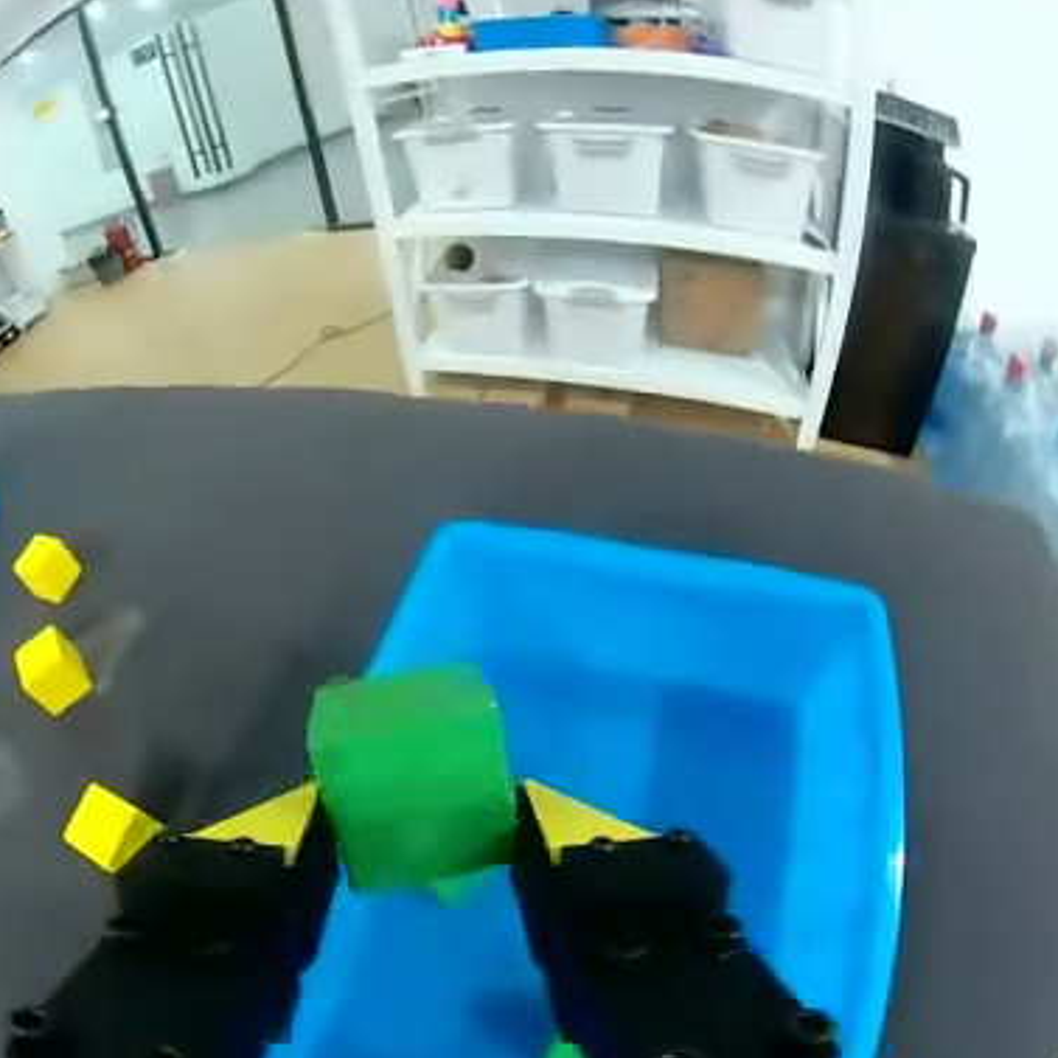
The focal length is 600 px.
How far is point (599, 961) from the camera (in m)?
0.070
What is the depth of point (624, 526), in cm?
30.2
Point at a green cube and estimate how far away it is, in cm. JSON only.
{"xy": [405, 747], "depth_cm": 11.1}
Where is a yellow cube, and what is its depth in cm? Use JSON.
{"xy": [49, 666], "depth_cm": 25.6}
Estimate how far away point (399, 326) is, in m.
1.524
